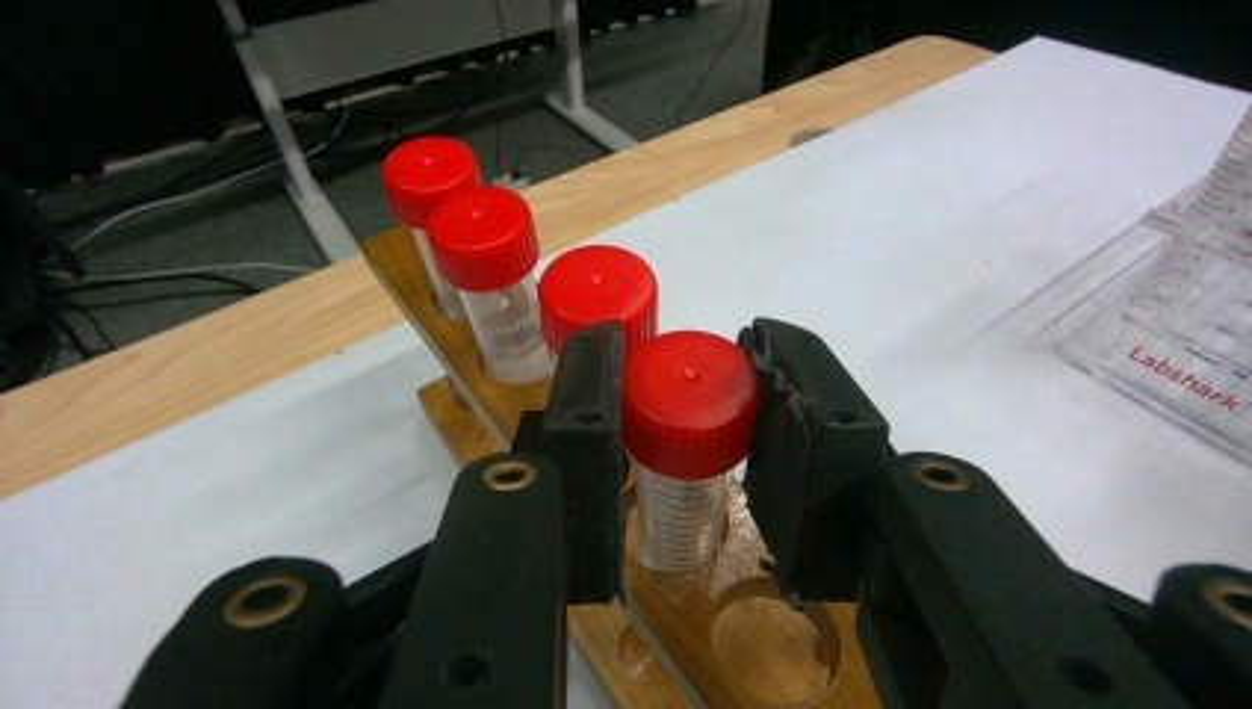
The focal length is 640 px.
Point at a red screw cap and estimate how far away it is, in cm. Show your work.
Pixel: (597, 285)
Endpoints: (541, 299), (657, 299)
Span in pixels = 657 - 541 = 116 px
Actual span ≈ 1.7 cm
Depth = focal length × actual span / span in pixels = 640 × 1.7 / 116 = 9.4 cm
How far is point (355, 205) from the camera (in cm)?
152.9
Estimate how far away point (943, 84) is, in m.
0.473
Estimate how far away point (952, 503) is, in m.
0.065
